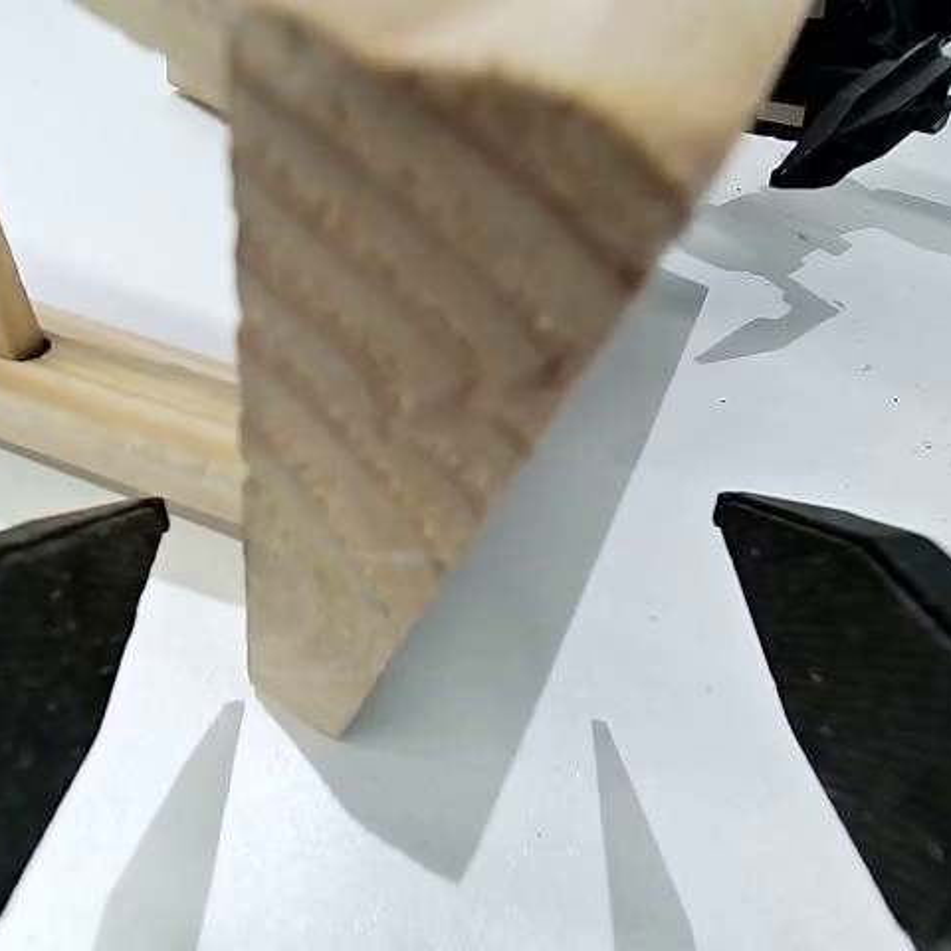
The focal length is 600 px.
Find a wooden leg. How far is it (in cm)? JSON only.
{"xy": [468, 177], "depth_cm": 4.7}
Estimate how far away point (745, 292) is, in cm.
28.1
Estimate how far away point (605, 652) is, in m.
0.161
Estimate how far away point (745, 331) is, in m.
0.262
